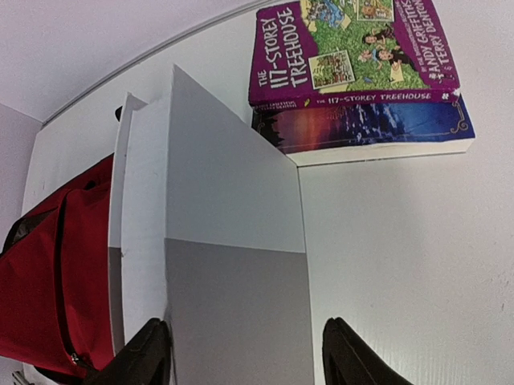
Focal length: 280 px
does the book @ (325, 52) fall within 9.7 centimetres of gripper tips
no
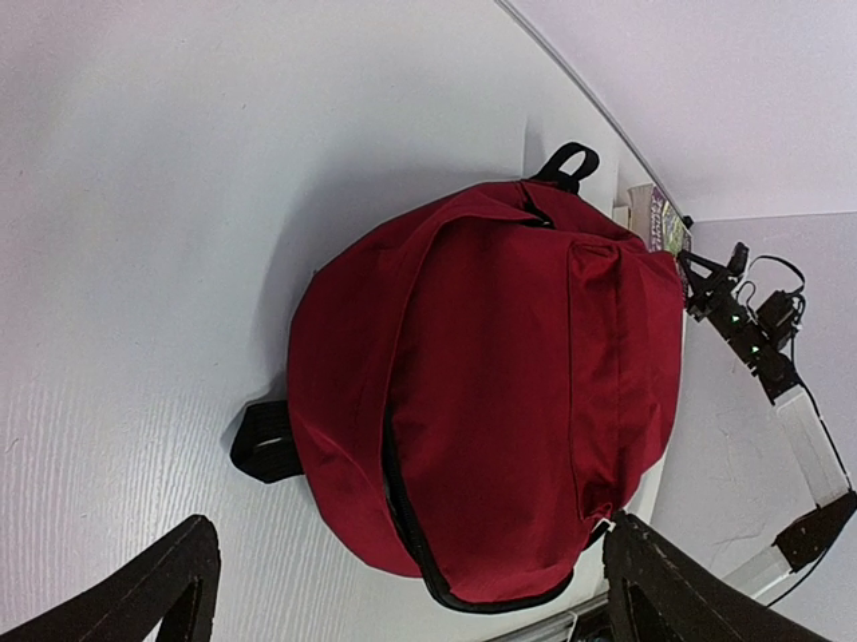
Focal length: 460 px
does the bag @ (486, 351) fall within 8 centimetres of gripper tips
no
